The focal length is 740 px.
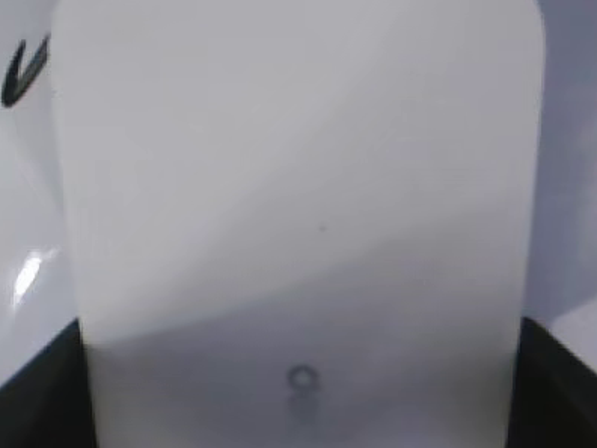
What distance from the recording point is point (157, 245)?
0.098 m

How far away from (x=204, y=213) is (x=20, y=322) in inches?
3.37

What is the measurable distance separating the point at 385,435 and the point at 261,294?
28 millimetres

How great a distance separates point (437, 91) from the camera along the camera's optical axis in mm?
91

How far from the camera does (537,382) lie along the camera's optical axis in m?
0.098

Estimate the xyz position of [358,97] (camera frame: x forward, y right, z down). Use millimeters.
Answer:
(92, 7, -16)

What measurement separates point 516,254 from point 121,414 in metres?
0.060

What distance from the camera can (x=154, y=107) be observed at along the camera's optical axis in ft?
0.304

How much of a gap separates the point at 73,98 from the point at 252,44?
0.024 m

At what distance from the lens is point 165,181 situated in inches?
3.76

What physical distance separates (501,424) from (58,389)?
0.062 meters

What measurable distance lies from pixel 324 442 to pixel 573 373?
0.118 ft

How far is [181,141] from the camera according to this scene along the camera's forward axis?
0.308ft

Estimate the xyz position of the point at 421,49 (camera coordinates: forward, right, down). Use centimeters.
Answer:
(9.0, 1.5, -2.1)

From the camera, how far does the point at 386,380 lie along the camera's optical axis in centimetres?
10.4

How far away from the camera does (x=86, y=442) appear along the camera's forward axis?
102mm

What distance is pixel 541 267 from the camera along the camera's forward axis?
0.479 ft

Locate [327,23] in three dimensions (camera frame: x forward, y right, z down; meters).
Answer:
(0.089, 0.004, -0.024)
